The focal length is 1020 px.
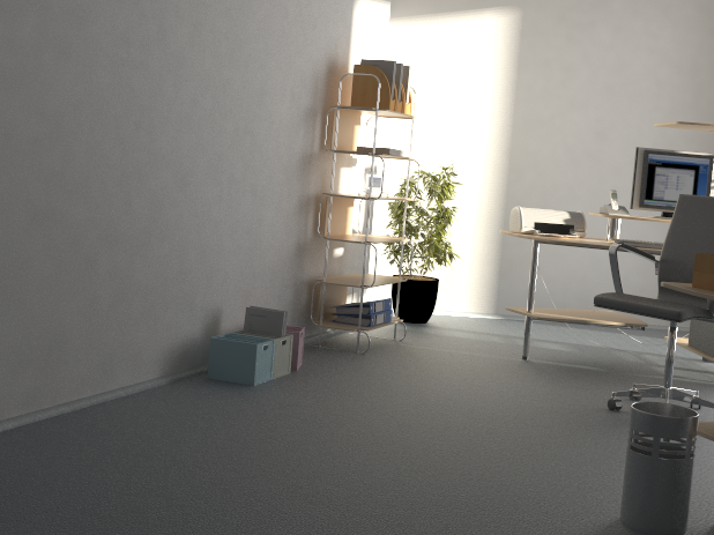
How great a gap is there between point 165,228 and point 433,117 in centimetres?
342

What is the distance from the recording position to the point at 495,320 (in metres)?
7.58

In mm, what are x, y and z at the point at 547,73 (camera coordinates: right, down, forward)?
(1424, -1455, 7567)

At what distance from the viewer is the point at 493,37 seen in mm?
7514

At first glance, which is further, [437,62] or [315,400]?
[437,62]

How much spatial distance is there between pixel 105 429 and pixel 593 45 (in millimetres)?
5114

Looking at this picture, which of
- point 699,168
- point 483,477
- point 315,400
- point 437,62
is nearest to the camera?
point 483,477

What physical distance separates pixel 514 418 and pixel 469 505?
1.28m

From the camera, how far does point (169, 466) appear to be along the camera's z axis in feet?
11.4

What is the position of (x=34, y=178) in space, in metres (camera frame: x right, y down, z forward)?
(-1.16, -0.32, 3.78)

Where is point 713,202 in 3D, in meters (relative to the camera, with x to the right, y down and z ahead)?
(1.76, -0.32, 4.95)

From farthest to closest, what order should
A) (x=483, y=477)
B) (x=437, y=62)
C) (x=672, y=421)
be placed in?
(x=437, y=62)
(x=483, y=477)
(x=672, y=421)

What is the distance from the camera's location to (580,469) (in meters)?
3.76

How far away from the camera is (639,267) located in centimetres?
776

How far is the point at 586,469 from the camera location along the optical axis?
3764 millimetres

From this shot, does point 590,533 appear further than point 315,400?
No

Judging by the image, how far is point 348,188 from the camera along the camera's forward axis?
637 cm

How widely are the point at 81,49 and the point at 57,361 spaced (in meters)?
1.19

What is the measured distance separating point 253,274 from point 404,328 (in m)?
1.75

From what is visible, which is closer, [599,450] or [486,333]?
[599,450]

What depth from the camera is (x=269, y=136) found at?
5.36 metres

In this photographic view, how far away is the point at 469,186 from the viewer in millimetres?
7618

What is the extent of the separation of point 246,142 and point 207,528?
2615 millimetres
